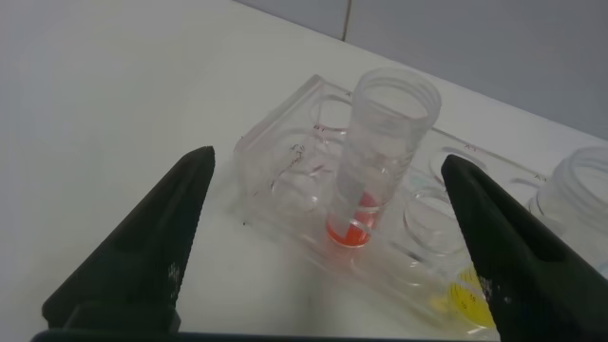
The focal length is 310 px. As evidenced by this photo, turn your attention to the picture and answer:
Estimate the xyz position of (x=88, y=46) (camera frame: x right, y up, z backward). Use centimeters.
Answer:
(-23.2, 14.0, -33.3)

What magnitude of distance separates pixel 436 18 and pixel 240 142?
22.3 centimetres

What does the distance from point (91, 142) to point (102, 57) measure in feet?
0.419

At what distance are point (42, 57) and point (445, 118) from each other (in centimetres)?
41.1

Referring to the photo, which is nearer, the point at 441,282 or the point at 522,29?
the point at 441,282

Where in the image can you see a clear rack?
[284, 142]

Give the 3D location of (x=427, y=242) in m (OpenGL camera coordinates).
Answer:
(0.081, -0.044, -0.199)

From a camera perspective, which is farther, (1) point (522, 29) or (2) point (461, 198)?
(1) point (522, 29)

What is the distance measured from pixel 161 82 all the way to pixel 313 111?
6.03 inches

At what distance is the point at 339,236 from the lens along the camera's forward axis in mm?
200

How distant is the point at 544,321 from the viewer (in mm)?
69

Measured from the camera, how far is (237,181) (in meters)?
0.233

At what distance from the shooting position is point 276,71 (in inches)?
12.75

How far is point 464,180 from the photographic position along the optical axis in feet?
0.344

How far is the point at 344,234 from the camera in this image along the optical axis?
198mm

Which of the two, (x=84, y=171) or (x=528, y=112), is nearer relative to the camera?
(x=84, y=171)

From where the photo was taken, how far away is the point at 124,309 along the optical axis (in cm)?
6.9

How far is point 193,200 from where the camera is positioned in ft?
0.357
